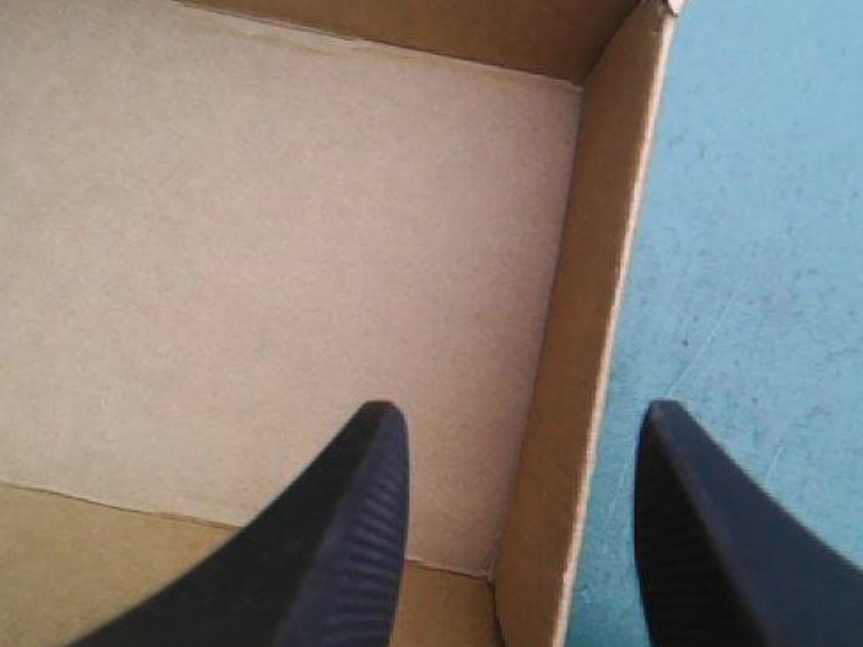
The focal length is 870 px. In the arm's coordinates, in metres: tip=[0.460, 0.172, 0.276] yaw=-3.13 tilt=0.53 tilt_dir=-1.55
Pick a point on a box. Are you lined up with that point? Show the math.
Box: at (300, 119)
Spot straight below the gripper: (511, 417)
Offset right in the image ≈ -0.074 m
Offset up in the image ≈ 0.099 m
Image right, in the arm's axes = (cos(yaw), sin(yaw)) = (cos(-3.13), sin(-3.13)) = (-1.000, -0.012)
Image up, in the arm's axes = (-sin(yaw), cos(yaw)) = (0.012, -1.000)
Move = offset right × image right + offset up × image up = -0.074 × (-1.000, -0.012) + 0.099 × (0.012, -1.000) = (0.075, -0.098) m
Target = tip + move = (0.460, 0.172) + (0.075, -0.098) = (0.535, 0.074) m
Length of the move = √(0.075² + (-0.098)²) = 0.123 m
Lined up (within 0.02 m)? 0.123 ≥ 0.02, so no
